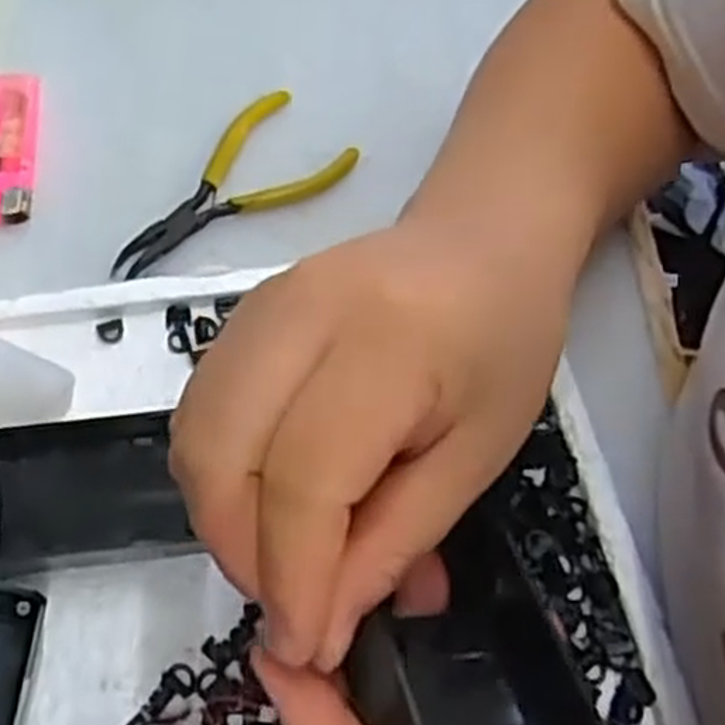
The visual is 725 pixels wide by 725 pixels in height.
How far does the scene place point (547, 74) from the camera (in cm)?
35.7

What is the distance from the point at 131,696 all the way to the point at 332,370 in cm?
16.3

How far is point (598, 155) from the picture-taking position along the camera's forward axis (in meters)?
0.325

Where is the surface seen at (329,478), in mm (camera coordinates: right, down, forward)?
(-8, 23, 213)

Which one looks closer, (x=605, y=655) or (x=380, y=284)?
(x=380, y=284)

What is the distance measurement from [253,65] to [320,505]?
30.6 cm

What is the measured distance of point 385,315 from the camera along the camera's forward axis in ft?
0.709

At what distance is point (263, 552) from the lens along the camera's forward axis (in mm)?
217

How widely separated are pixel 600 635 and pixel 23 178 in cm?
28.0

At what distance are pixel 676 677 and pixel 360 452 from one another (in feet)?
0.585

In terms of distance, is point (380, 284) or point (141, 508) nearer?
point (380, 284)

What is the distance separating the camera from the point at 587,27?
0.366 meters

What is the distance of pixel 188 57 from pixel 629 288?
8.95 inches

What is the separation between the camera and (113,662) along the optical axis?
329mm

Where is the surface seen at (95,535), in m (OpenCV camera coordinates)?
(-0.092, 0.058, 0.346)

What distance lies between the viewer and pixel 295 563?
0.716 ft

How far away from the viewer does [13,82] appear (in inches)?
16.82

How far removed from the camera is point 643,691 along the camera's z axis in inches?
13.55

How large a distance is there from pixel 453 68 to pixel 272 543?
0.316m

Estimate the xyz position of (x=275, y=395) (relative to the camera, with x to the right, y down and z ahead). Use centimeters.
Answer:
(-1.9, 0.6, 21.7)
